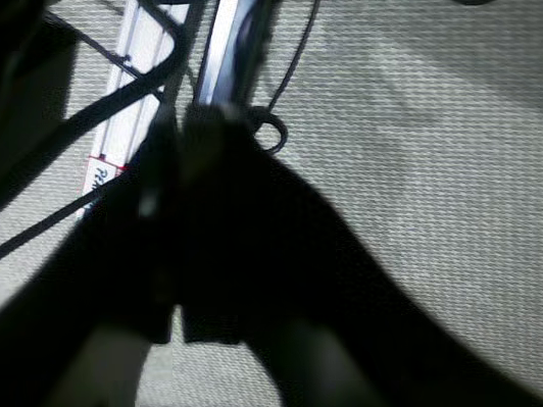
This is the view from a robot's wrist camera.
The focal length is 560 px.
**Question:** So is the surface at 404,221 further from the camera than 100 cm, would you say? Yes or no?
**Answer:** no

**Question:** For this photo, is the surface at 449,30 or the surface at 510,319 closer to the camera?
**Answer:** surface at 449,30

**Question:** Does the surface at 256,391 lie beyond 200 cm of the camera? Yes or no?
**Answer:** no

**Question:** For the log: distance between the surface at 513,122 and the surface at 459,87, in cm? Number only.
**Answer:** 7.1

